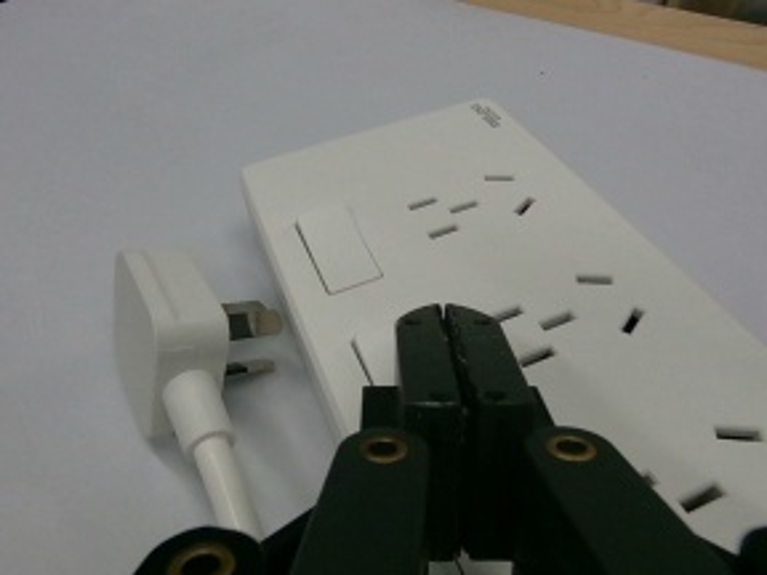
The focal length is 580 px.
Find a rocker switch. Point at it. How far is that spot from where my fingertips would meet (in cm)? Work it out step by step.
Where the fingertips would meet: at (439, 352), depth: about 11.2 cm
Rocker switch: at (342, 248), depth: about 14.3 cm
Ahead = object depth - fingertip depth = 14.3 - 11.2 = 3.1 cm
Right of the fingertips: about -2.1 cm
Down from the fingertips: about -2.4 cm
Straight-line distance = sqrt(ahead^2 + right^2 + down^2) = sqrt(3.1^2 + (-2.1)^2 + (-2.4)^2) = 4.4 cm
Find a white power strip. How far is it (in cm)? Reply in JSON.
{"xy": [573, 307], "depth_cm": 12.6}
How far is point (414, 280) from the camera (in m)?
0.14
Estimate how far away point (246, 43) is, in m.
0.29
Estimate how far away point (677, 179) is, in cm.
19.3
